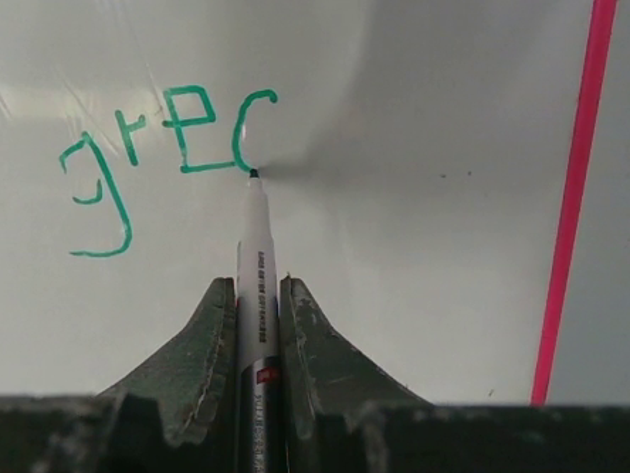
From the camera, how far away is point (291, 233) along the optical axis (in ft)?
0.698

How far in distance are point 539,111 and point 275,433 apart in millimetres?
144

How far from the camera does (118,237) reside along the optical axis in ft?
0.671

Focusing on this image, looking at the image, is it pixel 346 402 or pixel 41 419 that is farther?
pixel 346 402

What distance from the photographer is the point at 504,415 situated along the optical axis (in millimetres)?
35

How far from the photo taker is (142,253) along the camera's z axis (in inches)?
8.26

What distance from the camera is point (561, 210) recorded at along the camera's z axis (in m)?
0.222

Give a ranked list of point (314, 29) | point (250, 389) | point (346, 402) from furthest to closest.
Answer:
point (314, 29), point (250, 389), point (346, 402)

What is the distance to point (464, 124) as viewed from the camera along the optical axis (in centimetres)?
19.6

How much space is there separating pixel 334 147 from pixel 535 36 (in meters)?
0.067

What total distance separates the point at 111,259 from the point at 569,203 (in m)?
0.163

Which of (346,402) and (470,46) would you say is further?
(470,46)

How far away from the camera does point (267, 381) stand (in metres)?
0.107

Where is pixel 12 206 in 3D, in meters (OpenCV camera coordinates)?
(-0.100, -0.010, 0.193)

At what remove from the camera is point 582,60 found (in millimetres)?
190

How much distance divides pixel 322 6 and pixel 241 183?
0.201ft

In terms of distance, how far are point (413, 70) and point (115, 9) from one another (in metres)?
0.088

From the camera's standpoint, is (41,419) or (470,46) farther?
(470,46)

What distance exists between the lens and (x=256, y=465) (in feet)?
0.307

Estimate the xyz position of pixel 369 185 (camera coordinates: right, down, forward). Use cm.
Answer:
(1.8, -1.7, 20.5)

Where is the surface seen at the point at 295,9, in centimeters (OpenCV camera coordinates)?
(-0.6, -6.3, 16.9)

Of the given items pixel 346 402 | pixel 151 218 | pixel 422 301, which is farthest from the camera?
pixel 422 301

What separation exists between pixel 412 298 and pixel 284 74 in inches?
4.01
